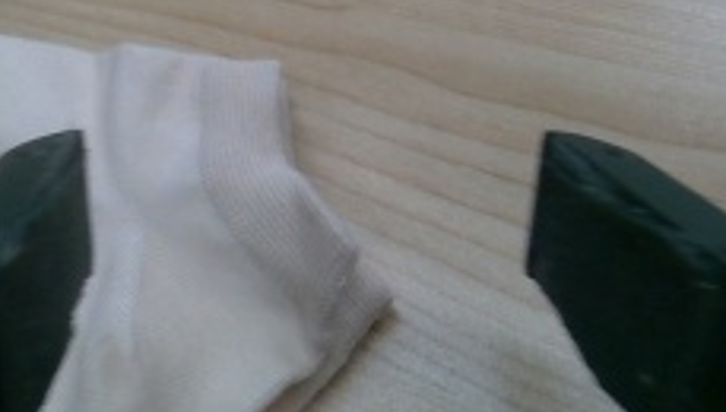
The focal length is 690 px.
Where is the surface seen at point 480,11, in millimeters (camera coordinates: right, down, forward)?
(30, -50, 179)

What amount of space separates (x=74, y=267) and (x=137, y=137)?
0.07 metres

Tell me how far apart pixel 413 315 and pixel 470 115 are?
0.164 ft

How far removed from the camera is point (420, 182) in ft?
0.51

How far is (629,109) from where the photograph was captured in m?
0.16

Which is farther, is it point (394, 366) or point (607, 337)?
point (394, 366)

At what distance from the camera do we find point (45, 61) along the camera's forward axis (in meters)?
0.17

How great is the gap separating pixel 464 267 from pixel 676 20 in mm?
82

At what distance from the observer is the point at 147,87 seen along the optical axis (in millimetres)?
157

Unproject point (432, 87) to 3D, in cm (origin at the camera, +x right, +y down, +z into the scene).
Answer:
(1.6, -2.9, 16.9)

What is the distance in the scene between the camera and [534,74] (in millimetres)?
167

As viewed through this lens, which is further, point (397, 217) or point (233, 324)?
point (397, 217)

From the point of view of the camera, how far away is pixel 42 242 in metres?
0.07

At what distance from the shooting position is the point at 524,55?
17.1 cm

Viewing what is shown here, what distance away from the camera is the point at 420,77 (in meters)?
0.17

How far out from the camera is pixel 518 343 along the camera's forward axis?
0.447ft

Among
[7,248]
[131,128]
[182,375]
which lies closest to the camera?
[7,248]

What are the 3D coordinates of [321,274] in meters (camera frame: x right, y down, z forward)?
(-0.007, 0.012, 0.121)

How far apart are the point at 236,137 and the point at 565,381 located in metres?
0.08

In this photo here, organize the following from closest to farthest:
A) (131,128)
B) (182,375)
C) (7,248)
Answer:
(7,248)
(182,375)
(131,128)

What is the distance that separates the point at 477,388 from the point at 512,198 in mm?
41

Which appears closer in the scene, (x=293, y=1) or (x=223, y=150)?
(x=223, y=150)

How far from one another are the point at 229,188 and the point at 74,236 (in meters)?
0.05
